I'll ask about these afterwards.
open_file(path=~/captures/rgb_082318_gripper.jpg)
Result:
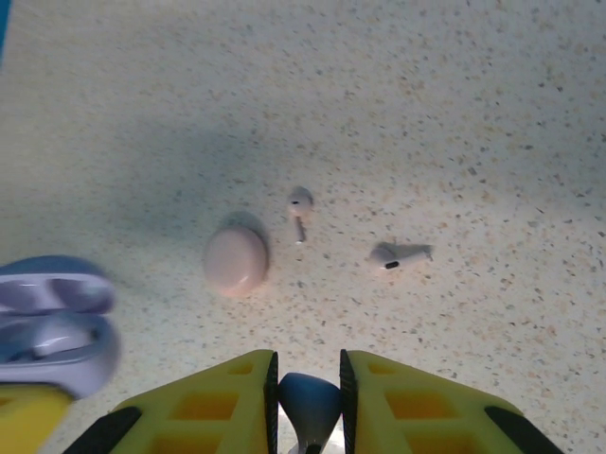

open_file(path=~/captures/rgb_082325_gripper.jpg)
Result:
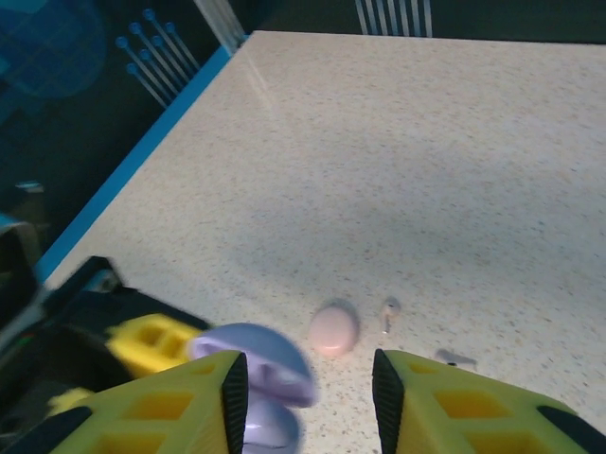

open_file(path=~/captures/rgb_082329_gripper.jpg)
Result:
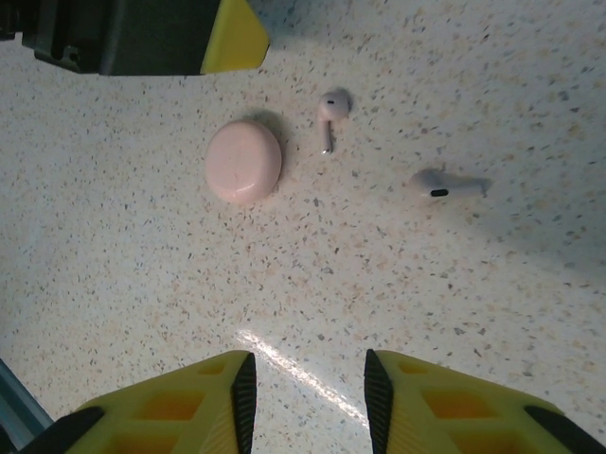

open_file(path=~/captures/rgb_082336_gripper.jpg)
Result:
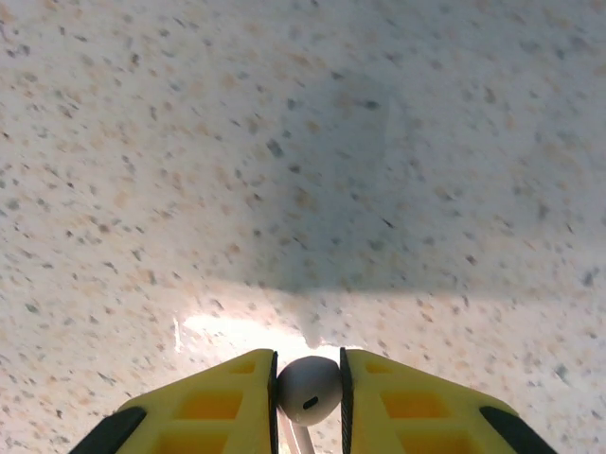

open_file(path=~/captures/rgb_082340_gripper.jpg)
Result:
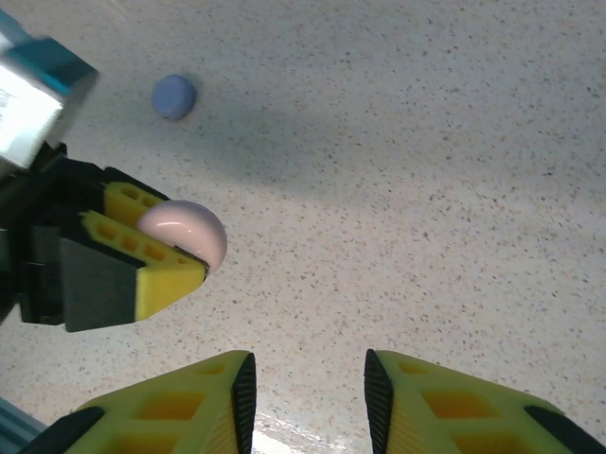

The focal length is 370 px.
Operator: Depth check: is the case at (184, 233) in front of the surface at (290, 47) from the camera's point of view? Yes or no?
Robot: Yes
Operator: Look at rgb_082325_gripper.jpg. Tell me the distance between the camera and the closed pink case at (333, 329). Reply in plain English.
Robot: The closed pink case at (333, 329) sits 14.1 inches from the camera.
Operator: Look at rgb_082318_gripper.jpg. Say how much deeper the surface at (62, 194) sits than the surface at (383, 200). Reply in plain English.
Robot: Depth-wise, the surface at (62, 194) exceeds the surface at (383, 200) by 6.9 inches.
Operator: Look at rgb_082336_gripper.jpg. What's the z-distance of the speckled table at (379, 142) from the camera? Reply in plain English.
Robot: The depth of the speckled table at (379, 142) is 4.0 inches.
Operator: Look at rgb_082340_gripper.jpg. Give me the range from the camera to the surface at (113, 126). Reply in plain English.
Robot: As far as I can tell, the surface at (113, 126) is 17.5 inches from the camera.
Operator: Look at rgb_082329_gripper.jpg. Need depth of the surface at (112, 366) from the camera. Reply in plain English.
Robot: Relative to the camera, the surface at (112, 366) sits at a depth of 10.8 inches.
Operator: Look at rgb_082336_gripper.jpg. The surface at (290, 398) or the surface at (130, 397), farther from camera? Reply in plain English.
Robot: Comparing the surface at (130, 397) and the surface at (290, 398), the more distant object is the surface at (130, 397).
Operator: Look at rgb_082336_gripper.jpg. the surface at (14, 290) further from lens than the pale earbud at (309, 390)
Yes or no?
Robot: Yes
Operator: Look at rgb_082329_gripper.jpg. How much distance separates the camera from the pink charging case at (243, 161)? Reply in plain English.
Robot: The range from the camera to the pink charging case at (243, 161) is 8.1 inches.
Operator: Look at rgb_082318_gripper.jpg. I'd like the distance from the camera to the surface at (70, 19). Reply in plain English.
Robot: The photo places the surface at (70, 19) at a depth of 16.5 inches.
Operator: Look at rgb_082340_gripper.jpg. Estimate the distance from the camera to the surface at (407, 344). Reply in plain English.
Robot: From the lens, the surface at (407, 344) is about 11.5 inches away.
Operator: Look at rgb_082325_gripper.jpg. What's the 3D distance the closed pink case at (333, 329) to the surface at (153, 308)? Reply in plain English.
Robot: The segment joining the closed pink case at (333, 329) and the surface at (153, 308) has a length of 9.0 inches.
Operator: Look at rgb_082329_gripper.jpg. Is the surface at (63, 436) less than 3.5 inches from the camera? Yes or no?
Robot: Yes
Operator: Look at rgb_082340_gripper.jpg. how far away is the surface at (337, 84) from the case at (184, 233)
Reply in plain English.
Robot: The distance separating the case at (184, 233) and the surface at (337, 84) is roughly 9.4 inches.
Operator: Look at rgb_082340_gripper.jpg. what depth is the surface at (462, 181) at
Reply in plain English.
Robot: The distance between the lens and the surface at (462, 181) is 11.8 inches.
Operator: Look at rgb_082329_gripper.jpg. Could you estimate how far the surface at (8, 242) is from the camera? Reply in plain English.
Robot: The distance between the lens and the surface at (8, 242) is 13.6 inches.
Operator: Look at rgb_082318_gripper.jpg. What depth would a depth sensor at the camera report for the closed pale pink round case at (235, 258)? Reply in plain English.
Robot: The camera sees the closed pale pink round case at (235, 258) at a depth of 9.7 inches.
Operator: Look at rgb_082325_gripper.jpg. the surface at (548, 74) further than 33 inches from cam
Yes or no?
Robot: No
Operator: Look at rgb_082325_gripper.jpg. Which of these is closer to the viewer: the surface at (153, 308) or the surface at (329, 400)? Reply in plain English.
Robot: Checking the surface at (153, 308) against the surface at (329, 400), the one with less depth is the surface at (153, 308).
